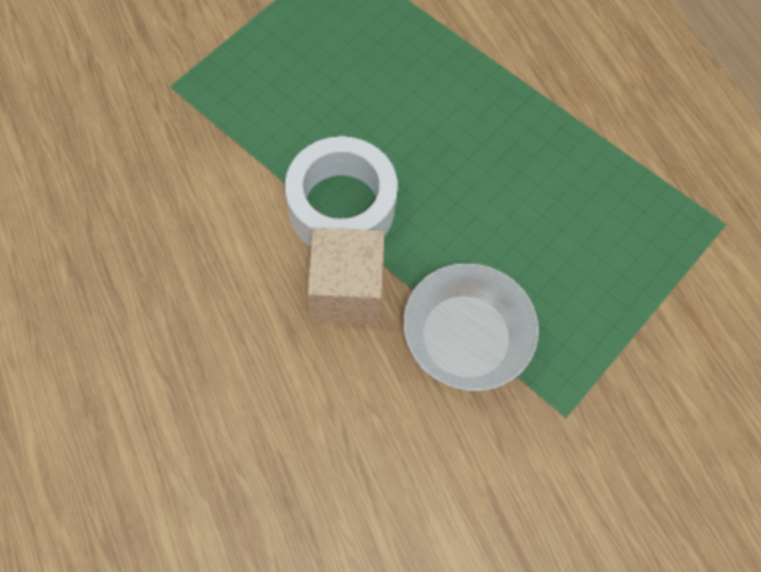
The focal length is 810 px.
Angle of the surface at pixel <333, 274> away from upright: 90 deg
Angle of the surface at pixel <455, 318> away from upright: 90 deg
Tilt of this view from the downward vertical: 22 deg
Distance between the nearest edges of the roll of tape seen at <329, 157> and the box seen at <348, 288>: 0.2 inches
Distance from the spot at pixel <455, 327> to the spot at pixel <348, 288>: 4.8 inches
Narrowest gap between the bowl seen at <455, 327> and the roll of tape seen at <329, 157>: 2.7 inches
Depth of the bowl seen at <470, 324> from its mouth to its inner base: 1.3 inches
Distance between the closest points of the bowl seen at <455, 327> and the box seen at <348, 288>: 0.9 inches
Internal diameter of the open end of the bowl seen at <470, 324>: 4.7 inches
